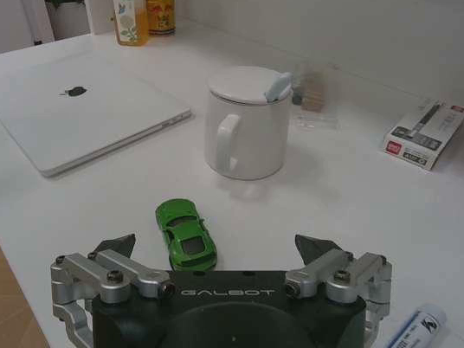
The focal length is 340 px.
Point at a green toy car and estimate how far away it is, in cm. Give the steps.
Location: (192, 251)
Endpoints: (165, 242), (205, 229)
Span in the image = √((205 - 165)² + (242 - 229)²) = 42 px
True span ≈ 3.4 cm
Distance = focal length × true span / span in the image = 340 × 3.4 / 42 = 27.5 cm
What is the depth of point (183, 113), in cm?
46.0
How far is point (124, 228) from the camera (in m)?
0.31
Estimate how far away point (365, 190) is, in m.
0.35
